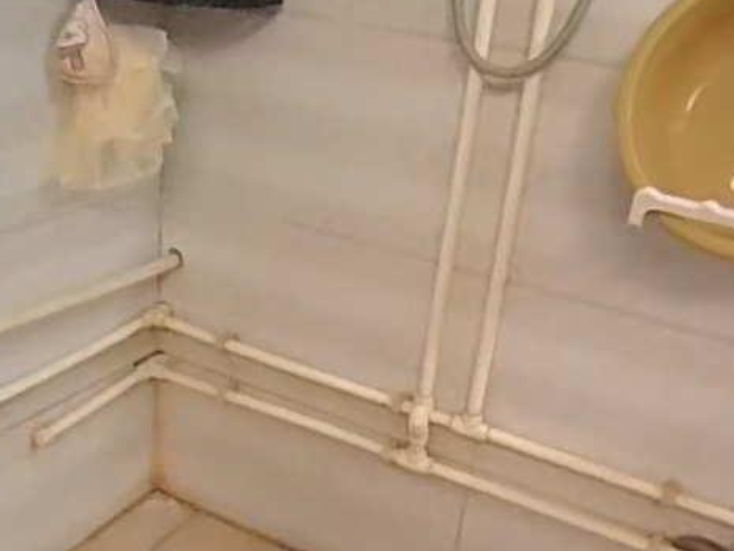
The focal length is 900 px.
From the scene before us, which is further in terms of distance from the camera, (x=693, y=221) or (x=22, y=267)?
(x=22, y=267)

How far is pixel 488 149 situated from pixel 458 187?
6.7 centimetres

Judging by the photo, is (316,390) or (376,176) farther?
(316,390)

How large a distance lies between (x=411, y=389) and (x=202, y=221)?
43.4cm

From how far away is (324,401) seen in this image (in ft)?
4.678

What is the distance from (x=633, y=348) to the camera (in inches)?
46.75

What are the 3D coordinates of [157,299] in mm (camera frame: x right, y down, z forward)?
(-357, 40, 1515)

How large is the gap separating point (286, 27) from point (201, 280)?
0.436 m

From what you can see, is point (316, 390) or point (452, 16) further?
point (316, 390)

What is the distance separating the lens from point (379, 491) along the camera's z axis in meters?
1.440

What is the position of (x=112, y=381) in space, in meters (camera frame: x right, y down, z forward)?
(-0.422, 0.176, 1.472)

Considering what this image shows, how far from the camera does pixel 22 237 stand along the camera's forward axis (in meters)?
1.231

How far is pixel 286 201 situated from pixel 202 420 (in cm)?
43.0

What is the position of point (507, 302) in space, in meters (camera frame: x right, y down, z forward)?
(0.190, 0.037, 1.230)

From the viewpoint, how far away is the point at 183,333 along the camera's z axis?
151.4 cm

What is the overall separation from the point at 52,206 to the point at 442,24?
1.954ft

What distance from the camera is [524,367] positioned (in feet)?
4.106

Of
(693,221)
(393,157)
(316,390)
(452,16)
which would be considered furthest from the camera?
(316,390)

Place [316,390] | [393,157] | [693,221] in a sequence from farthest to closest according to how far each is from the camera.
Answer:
1. [316,390]
2. [393,157]
3. [693,221]

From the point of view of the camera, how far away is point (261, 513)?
1.575 metres

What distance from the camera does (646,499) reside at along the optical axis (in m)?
1.211

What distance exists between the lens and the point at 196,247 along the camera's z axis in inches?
57.76

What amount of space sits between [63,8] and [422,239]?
57.0 centimetres
